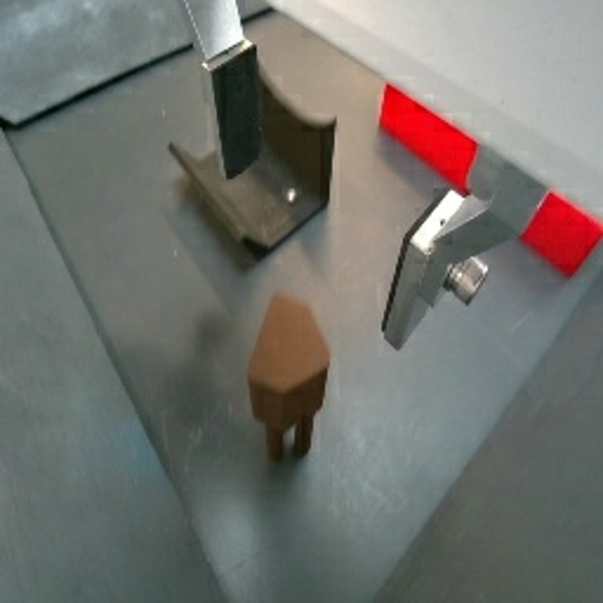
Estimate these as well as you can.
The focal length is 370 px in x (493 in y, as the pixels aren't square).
(1) how far away is the point at 95,31 from the camera in this shot
Solution: 0.444 m.
(2) What's the distance to the point at 184,201 from the camera position?
Solution: 0.369 m.
(3) What's the range from the camera to the dark grey curved block at pixel 267,173?
Solution: 0.378 m.
(4) Which is at less depth: the point at 517,335 or the point at 173,217?
Solution: The point at 517,335.
(5) Is the point at 295,507 or is the point at 408,111 the farther one from the camera?
Solution: The point at 408,111.
(6) the depth at the point at 76,173?
Solution: 0.386 m.
